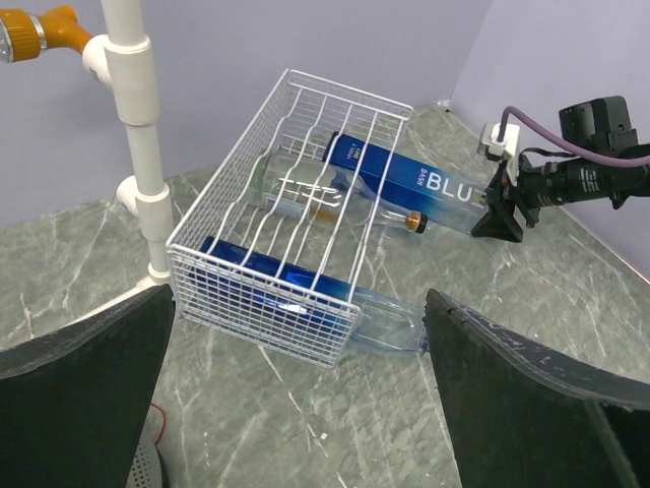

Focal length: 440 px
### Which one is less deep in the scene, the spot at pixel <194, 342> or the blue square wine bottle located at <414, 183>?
the spot at pixel <194, 342>

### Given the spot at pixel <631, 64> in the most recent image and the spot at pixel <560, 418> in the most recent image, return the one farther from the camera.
the spot at pixel <631, 64> in the most recent image

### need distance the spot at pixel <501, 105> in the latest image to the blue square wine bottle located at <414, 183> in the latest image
~14.2 inches

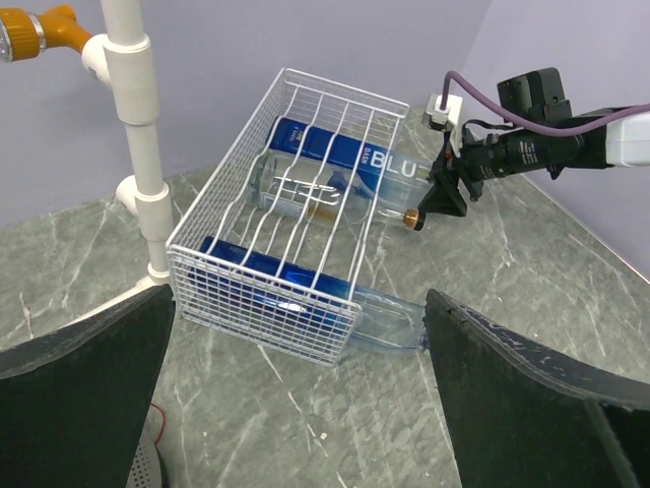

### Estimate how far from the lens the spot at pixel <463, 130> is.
~23.9 inches

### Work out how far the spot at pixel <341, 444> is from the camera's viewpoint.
~18.8 inches

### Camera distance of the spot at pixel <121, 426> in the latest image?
~4.3 inches

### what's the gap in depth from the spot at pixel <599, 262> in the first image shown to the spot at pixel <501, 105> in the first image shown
~6.3 inches

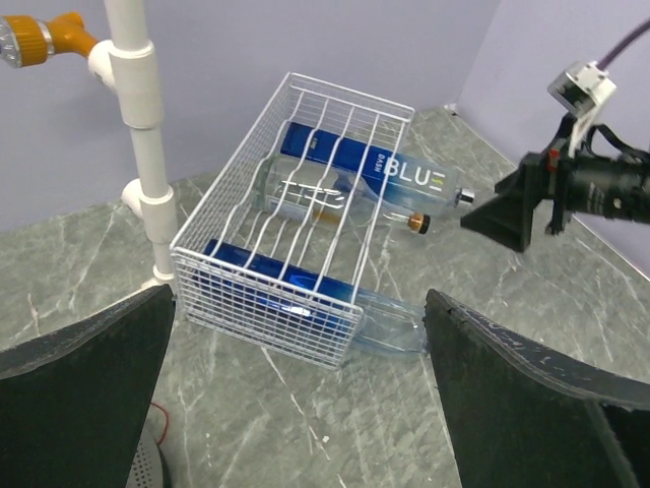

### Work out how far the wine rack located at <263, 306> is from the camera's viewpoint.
~18.6 inches

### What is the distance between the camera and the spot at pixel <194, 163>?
~27.3 inches

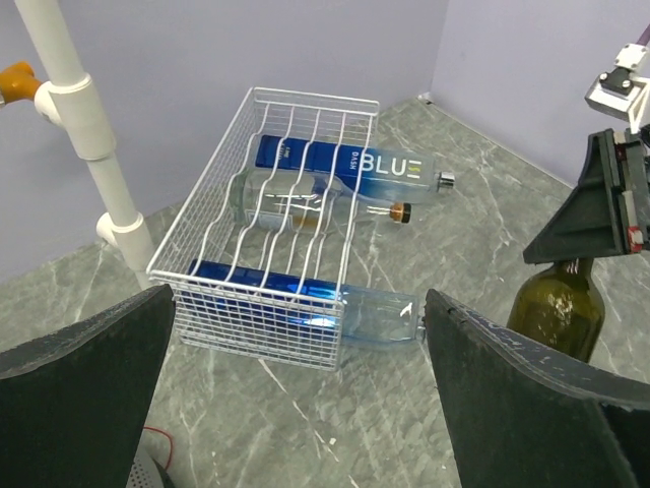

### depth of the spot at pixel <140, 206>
~26.7 inches

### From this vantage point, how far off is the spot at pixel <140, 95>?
~23.0 inches

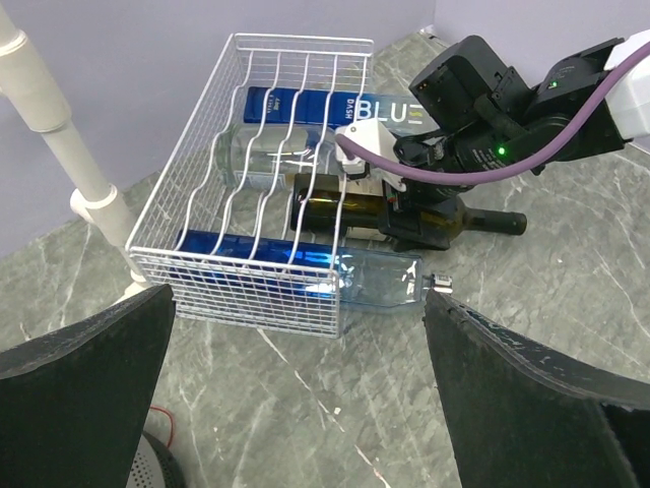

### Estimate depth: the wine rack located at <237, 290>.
~17.7 inches

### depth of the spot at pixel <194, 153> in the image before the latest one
~27.1 inches

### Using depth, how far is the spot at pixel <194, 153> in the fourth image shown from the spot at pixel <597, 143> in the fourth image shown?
~21.4 inches

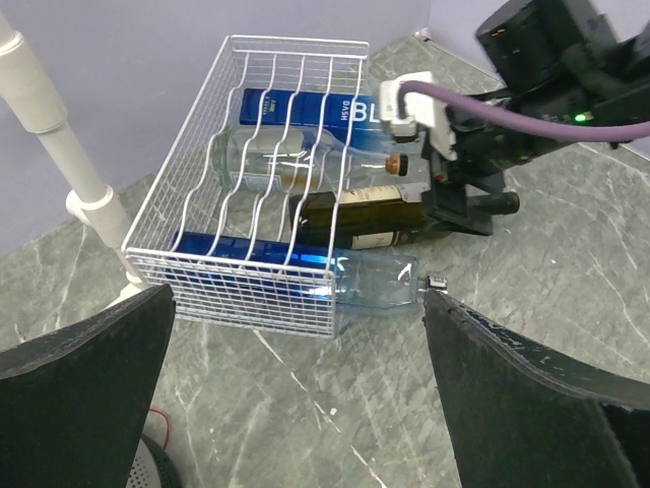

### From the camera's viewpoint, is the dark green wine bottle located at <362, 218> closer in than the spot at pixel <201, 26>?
yes

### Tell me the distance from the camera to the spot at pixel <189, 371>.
~19.1 inches

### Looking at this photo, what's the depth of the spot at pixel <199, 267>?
~16.0 inches

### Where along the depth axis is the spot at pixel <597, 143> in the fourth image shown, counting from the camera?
~14.2 inches

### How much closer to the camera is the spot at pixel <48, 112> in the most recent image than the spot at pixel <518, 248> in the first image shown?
15.4 inches

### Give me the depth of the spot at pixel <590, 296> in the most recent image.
~20.7 inches

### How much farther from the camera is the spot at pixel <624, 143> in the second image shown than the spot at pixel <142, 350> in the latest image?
12.9 inches

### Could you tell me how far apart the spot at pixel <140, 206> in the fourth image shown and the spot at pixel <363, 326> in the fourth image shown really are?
~16.1 inches

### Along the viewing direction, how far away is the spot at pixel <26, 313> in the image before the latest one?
~21.1 inches

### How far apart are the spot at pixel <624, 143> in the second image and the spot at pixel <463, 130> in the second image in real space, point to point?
~8.0 inches

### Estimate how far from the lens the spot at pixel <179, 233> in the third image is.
~17.3 inches

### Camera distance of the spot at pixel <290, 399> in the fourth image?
~19.8 inches

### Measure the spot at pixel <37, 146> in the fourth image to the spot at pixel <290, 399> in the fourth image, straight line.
~17.4 inches

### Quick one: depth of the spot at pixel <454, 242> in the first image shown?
~27.5 inches

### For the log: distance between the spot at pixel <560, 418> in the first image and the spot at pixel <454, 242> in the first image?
~25.6 inches

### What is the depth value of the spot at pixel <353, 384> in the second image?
~20.6 inches

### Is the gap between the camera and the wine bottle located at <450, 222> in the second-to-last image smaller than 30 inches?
yes

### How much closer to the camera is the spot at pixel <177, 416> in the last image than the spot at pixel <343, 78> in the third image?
11.5 inches

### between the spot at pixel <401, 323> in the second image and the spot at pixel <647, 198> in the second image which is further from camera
the spot at pixel <647, 198> in the second image

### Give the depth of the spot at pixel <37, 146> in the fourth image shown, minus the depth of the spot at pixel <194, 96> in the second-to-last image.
-4.0 inches

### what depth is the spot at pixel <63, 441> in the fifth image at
~3.3 inches

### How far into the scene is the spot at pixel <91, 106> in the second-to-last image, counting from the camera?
~21.8 inches

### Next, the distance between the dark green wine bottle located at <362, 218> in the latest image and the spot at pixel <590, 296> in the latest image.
~11.5 inches

